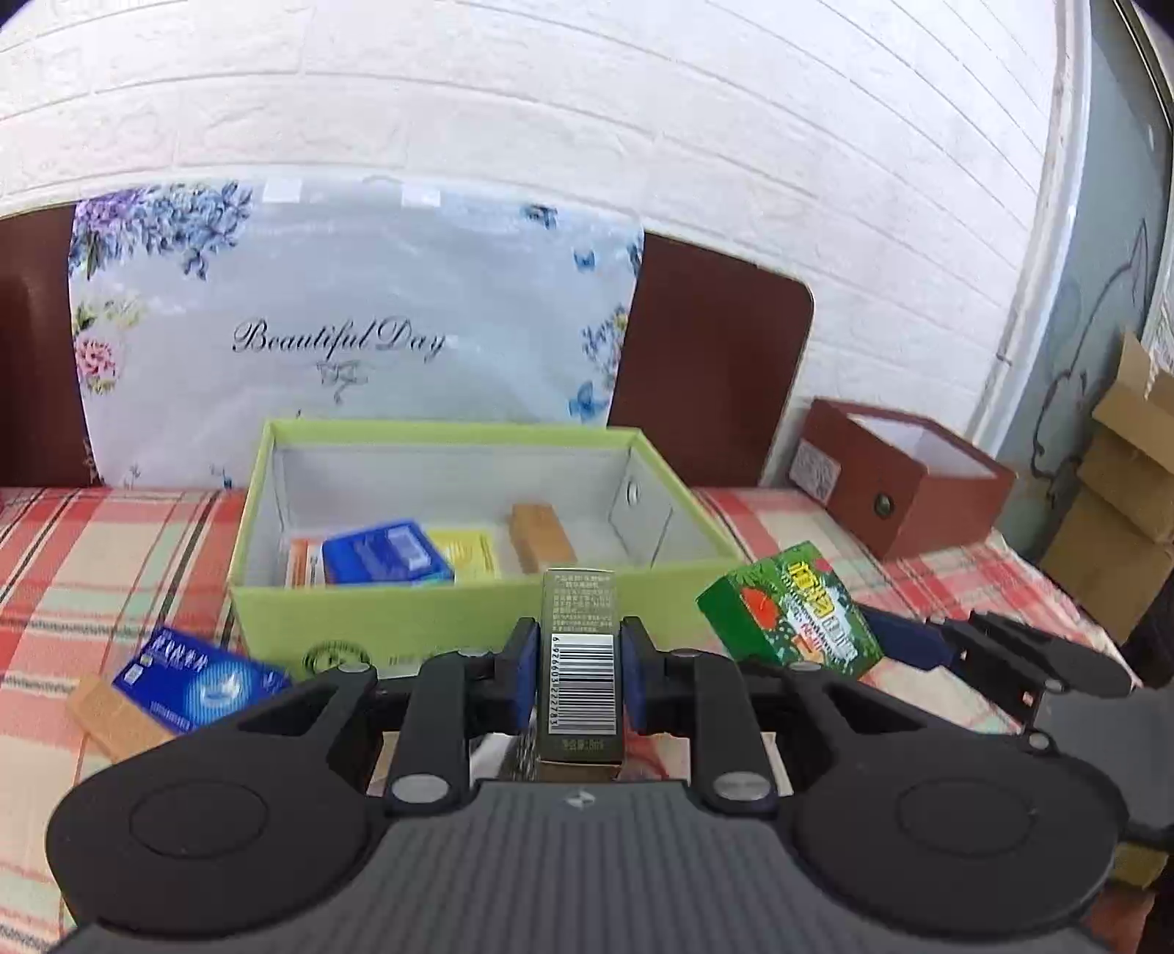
How far is the barcode at x=580, y=707 from where the picture was taken? Use a full sentence.
In camera coordinates, the barcode at x=580, y=707 has a depth of 120 millimetres.
I'm about to grab the barcode at x=580, y=707. How wide is it? Use a full sentence.
To grasp the barcode at x=580, y=707, the gripper must open about 15 millimetres.
Tell me the distance from the camera to the green carton at x=784, y=607. Use a full sentence.
The green carton at x=784, y=607 appears at a camera distance of 183 millimetres.
